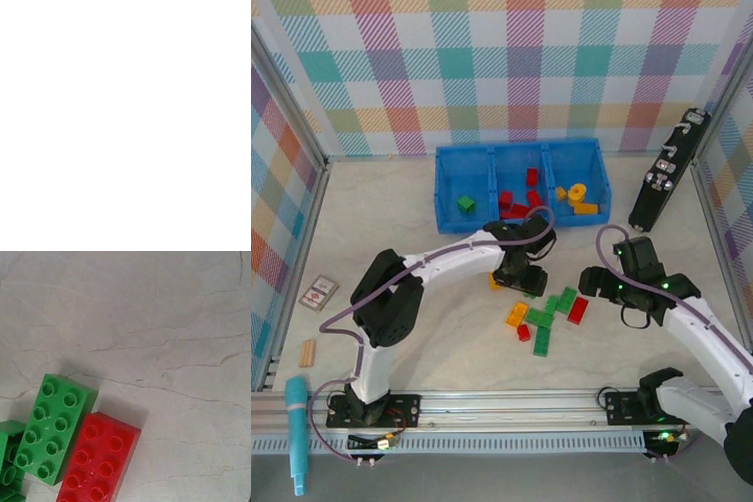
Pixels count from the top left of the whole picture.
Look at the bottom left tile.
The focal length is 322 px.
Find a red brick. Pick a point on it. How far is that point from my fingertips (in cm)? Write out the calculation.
Where the fingertips would meet: at (109, 496), depth: about 9.3 cm
Red brick: at (98, 471), depth: about 18.5 cm
Ahead = object depth - fingertip depth = 18.5 - 9.3 = 9.2 cm
Right of the fingertips: about -0.5 cm
Down from the fingertips: about 2.0 cm
Straight-line distance = sqrt(ahead^2 + right^2 + down^2) = sqrt(9.2^2 + (-0.5)^2 + 2.0^2) = 9.4 cm
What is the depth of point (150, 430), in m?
0.198
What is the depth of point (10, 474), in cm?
21.5
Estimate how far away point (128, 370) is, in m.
0.204
